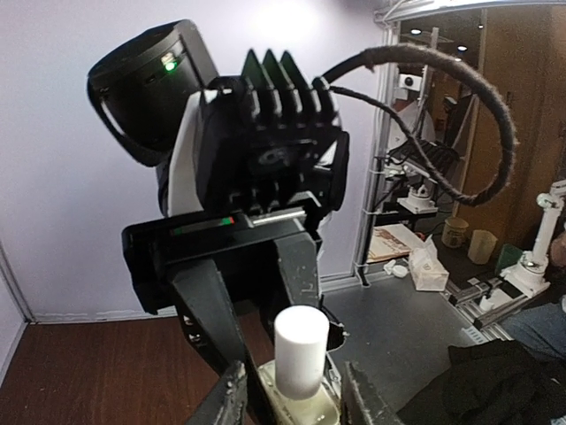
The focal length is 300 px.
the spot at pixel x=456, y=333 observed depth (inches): 25.7
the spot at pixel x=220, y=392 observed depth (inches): 2.8
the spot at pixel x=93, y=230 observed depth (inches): 23.4
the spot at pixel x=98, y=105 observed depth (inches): 5.2
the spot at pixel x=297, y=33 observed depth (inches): 21.9
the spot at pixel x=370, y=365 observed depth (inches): 23.0
